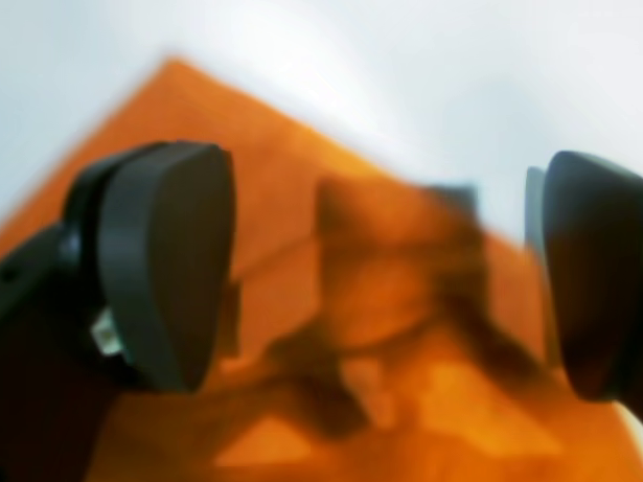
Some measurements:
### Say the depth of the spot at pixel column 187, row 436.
The spot at pixel column 187, row 436 lies at roughly 14.1 cm from the camera.

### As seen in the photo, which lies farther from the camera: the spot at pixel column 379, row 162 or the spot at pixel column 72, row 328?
Comparing the spot at pixel column 379, row 162 with the spot at pixel column 72, row 328, the object at greater depth is the spot at pixel column 379, row 162.

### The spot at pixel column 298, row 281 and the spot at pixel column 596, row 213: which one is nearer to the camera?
Between the spot at pixel column 298, row 281 and the spot at pixel column 596, row 213, the lens is nearest to the spot at pixel column 596, row 213.

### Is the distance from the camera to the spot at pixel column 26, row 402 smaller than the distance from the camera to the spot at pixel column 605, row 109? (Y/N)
Y

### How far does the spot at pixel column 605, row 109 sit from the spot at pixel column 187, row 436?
The direct distance between the spot at pixel column 187, row 436 and the spot at pixel column 605, row 109 works out to 12.8 cm.

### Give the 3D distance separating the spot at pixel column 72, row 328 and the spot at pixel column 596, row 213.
Measured in 3D, the distance from the spot at pixel column 72, row 328 to the spot at pixel column 596, row 213 is 7.8 cm.

